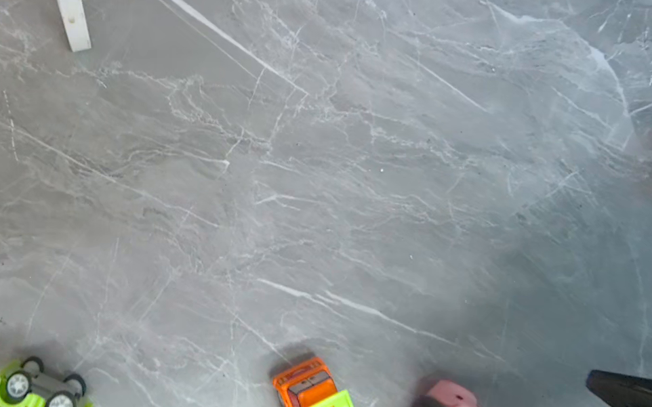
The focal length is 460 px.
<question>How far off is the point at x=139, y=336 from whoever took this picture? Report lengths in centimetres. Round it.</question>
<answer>~23 centimetres</answer>
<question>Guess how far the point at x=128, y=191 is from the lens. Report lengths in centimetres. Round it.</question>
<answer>~24 centimetres</answer>
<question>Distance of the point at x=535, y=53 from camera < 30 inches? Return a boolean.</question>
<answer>true</answer>
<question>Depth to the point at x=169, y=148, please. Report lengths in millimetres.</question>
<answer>~255 millimetres</answer>
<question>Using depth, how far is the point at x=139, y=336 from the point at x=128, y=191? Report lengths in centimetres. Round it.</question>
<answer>~8 centimetres</answer>
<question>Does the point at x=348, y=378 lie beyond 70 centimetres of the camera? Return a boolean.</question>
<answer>false</answer>
